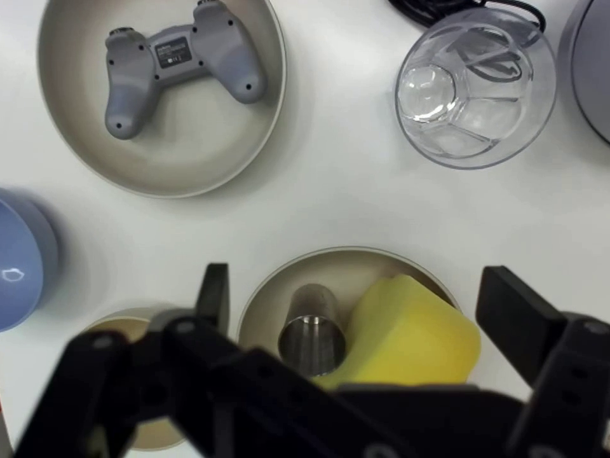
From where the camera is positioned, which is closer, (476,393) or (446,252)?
(476,393)

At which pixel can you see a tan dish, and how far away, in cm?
(334, 271), 47.3 cm

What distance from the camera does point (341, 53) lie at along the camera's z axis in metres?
0.428

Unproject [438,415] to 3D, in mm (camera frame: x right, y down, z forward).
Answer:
(25, 35, 91)

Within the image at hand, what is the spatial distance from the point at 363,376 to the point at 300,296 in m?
0.114

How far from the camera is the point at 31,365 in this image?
534 millimetres

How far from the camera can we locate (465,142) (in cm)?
43.5

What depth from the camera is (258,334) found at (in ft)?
1.604

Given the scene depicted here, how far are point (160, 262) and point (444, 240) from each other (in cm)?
29.5

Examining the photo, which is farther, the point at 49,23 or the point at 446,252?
the point at 446,252

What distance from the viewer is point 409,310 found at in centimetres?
36.5

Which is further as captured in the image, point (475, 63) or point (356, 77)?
point (356, 77)

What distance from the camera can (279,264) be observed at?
486 mm

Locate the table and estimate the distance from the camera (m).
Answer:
(191,235), 0.483 m

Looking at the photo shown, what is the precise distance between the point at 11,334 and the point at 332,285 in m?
0.382

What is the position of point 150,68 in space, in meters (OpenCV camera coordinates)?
(-0.133, -0.138, 0.391)

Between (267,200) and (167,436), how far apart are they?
0.269 m

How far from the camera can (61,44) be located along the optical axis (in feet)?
1.311

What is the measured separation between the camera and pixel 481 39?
35.5cm
